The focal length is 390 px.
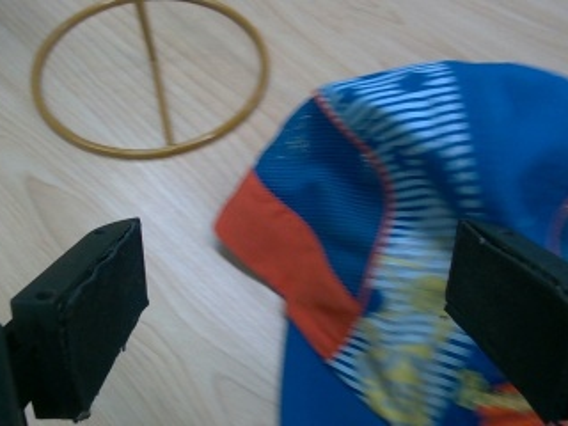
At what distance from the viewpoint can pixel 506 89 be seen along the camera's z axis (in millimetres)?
128

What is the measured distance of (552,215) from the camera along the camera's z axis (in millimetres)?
136

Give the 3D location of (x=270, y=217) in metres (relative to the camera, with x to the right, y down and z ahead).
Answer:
(-0.006, 0.002, 0.180)

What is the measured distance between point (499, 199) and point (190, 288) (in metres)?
0.14

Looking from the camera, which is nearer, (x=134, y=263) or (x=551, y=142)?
(x=134, y=263)

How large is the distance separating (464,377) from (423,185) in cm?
6.4

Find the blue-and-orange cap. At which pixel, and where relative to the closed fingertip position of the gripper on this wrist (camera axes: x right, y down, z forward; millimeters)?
(457, 205), offset (53, -9, 15)

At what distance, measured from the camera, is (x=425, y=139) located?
12.7cm

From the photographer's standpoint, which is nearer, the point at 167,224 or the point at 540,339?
the point at 540,339

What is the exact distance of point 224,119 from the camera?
0.24 m

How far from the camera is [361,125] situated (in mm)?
146

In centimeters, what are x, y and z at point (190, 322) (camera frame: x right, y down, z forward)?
(-4.5, 5.2, 18.3)

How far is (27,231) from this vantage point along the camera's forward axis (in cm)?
19.6

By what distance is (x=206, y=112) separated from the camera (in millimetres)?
247

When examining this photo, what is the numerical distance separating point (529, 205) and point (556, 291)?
6.9 cm

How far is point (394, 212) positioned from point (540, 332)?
7.8 centimetres

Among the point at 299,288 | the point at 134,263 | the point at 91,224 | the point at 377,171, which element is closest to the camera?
the point at 134,263

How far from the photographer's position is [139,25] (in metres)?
0.28
